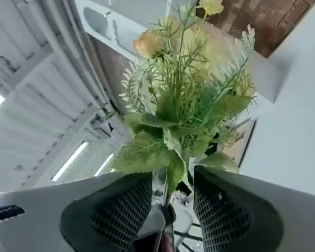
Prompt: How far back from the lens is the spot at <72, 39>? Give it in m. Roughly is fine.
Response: 1.35

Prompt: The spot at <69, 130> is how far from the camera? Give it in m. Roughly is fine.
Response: 2.92

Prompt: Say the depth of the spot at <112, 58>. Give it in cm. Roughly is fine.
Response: 165

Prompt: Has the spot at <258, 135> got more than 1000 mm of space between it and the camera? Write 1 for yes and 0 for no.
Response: 0

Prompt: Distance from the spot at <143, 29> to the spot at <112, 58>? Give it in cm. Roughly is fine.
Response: 130

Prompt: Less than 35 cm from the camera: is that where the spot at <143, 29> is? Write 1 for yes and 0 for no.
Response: 0

